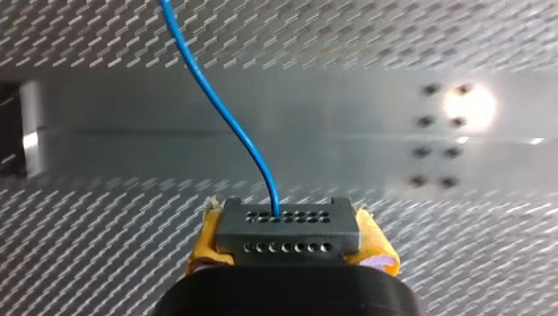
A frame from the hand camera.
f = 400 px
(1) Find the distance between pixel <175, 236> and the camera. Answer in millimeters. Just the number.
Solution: 442
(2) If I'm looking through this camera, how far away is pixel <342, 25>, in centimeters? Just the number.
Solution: 38.2
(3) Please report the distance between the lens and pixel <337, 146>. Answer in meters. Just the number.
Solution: 0.407
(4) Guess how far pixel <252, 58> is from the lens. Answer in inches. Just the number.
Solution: 15.6
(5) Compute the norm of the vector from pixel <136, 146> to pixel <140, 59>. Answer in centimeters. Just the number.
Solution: 9.0
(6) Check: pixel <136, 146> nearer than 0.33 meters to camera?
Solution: No.
